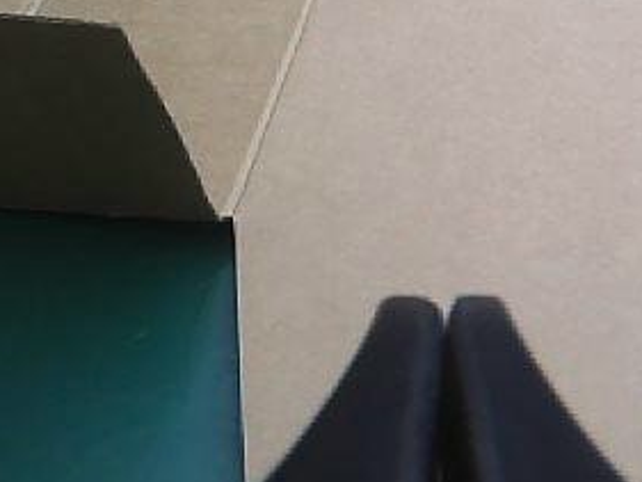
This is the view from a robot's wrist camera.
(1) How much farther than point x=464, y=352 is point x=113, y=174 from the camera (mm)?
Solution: approx. 212 mm
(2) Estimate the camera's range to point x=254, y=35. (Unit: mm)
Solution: approx. 393 mm
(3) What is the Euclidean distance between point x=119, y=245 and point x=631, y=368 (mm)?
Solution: approx. 149 mm
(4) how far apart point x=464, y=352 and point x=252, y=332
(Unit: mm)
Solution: approx. 216 mm
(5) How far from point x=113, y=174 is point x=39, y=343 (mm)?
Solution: approx. 48 mm
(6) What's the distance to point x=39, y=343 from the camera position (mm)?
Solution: approx. 316 mm
